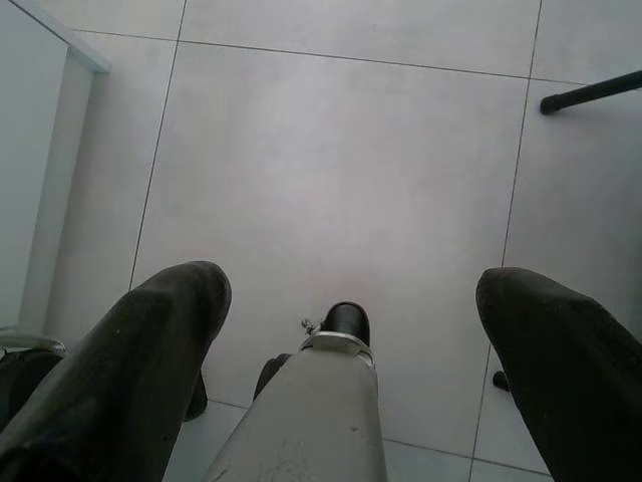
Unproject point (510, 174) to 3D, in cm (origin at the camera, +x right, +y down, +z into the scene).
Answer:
(28.2, -9.2, 60.2)

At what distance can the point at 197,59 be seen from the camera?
65.4 cm

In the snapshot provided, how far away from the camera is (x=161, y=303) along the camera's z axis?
7.3 centimetres

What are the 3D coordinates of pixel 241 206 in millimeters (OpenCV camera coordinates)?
(-125, -47, 642)

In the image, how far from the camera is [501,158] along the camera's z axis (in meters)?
0.605

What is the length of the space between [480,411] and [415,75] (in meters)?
0.507

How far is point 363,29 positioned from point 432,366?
1.699ft

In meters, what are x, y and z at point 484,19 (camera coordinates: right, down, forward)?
(0.244, -0.323, 0.604)

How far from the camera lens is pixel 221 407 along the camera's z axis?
62.8 cm

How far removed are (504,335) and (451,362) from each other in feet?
1.816

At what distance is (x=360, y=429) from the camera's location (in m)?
0.172

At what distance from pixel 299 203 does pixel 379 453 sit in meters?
0.483

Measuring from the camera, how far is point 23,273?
0.599m

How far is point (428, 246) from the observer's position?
0.608 meters

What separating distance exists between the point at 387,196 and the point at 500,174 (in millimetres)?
169

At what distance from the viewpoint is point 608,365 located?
0.062 metres

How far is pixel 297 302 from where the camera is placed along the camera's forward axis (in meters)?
0.625

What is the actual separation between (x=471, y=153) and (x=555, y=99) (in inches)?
5.21
